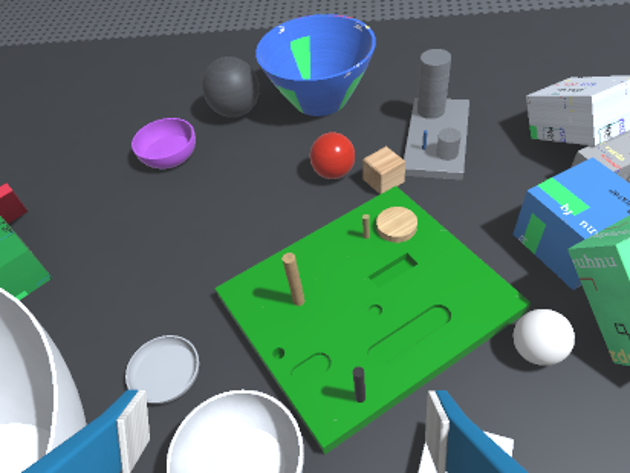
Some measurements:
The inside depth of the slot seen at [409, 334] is 0.004 metres.
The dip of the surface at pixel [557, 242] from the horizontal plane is 90°.
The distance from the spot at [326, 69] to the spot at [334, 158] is 0.193 metres.
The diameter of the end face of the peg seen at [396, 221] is 0.037 metres.
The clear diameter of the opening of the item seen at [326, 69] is 0.128 metres.
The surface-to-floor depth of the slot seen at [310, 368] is 0.004 metres.
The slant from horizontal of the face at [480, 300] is 0°.
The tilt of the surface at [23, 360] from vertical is 22°.
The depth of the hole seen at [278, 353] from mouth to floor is 0.010 metres.
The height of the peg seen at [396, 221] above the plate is 0.008 metres.
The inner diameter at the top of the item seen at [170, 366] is 0.058 metres.
